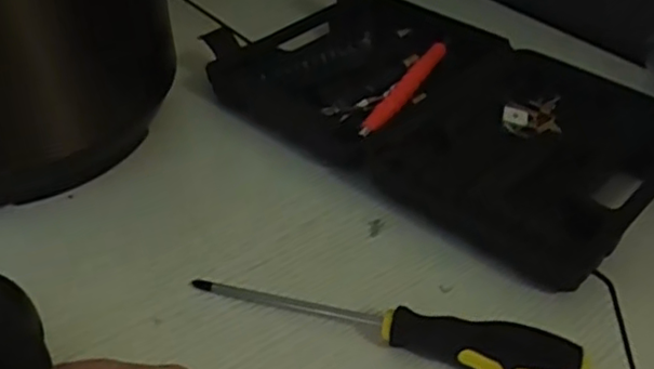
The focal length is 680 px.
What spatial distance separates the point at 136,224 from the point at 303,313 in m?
0.137

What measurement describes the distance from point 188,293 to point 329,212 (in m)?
0.112

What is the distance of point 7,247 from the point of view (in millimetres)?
438

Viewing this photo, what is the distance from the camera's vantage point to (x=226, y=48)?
0.573 m

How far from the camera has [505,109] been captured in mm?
538

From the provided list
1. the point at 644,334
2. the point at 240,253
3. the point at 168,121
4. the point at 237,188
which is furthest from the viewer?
the point at 168,121

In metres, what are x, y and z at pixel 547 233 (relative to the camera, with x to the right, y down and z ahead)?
(0.139, 0.031, 0.427)

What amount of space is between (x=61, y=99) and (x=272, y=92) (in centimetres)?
15.8

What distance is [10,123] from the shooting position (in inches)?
18.19

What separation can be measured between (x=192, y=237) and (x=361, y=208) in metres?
0.115

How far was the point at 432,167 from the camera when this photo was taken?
472mm

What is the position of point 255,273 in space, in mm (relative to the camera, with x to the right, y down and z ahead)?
(-44, 55, 422)

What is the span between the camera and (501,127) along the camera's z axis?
53.2 cm

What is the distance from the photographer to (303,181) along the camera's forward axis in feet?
1.615

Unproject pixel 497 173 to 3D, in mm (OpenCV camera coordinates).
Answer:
(117, -7, 467)

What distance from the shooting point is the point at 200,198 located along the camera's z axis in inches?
18.82

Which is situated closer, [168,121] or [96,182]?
[96,182]

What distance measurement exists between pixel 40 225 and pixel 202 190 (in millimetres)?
109

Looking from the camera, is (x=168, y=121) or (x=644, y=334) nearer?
(x=644, y=334)

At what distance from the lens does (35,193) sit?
0.479 m

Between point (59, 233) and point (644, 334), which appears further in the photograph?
point (59, 233)

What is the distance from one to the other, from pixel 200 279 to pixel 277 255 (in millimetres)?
50

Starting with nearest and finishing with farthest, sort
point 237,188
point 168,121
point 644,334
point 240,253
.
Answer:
1. point 644,334
2. point 240,253
3. point 237,188
4. point 168,121
